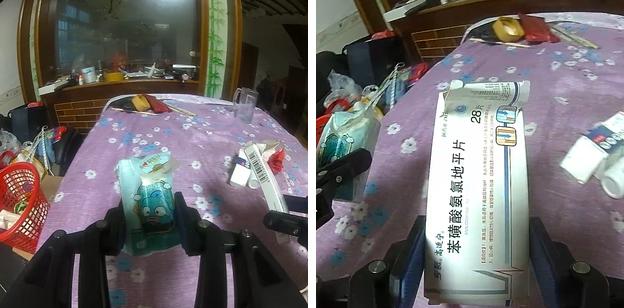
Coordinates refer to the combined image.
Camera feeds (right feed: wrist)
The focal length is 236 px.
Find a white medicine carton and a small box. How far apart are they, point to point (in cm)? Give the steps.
White medicine carton: pixel (479, 191), depth ≈ 11.4 cm
Small box: pixel (604, 144), depth ≈ 20.8 cm
Difference across the image ≈ 12.8 cm
Depth difference = 20.8 - 11.4 = 9.4 cm
Distance = √(difference across the image² + depth difference²) = √(12.8² + 9.4²) = 15.9 cm
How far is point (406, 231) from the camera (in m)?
0.241
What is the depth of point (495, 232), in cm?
10.8
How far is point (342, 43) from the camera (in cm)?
133.7
